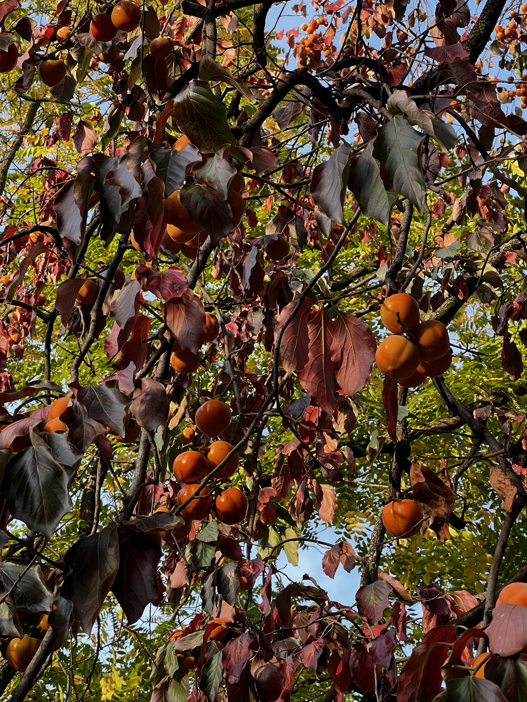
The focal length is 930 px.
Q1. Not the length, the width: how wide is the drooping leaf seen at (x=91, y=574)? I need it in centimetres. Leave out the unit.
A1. 6.6

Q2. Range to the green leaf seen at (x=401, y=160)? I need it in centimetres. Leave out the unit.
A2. 117.9

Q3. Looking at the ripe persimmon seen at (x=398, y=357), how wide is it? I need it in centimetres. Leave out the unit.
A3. 6.2

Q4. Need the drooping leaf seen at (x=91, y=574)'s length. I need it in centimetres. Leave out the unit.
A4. 13.7

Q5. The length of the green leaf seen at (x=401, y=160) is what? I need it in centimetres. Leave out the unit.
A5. 12.3

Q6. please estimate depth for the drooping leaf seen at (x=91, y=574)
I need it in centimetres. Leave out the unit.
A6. 116.9

